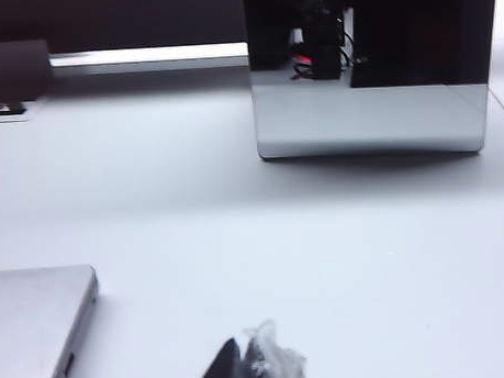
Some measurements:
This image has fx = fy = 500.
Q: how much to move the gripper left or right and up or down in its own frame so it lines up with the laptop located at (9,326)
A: left: 153 mm, then down: 154 mm
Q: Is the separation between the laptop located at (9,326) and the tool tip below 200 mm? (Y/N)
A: N
